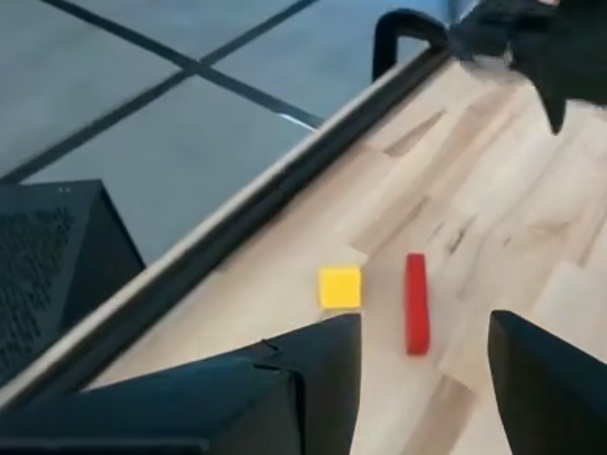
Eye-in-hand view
If this photo were mirrored side-to-side, on which side of centre would the red bar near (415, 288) be: left or right? left
With x increasing rightward, is the step dx from the image centre to the red bar positive? yes
